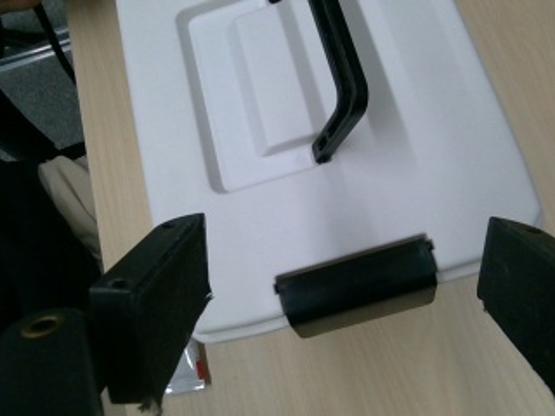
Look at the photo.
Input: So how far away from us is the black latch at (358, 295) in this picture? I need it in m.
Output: Estimated at 0.161 m.
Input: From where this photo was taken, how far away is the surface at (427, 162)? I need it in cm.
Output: 16.6 cm.
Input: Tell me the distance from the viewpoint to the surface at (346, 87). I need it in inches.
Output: That's 5.7 in.
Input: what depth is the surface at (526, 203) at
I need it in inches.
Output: The depth is 6.1 in.
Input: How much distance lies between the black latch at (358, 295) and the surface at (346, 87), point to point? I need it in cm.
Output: About 8.6 cm apart.
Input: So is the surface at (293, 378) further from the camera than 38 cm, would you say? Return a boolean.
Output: False
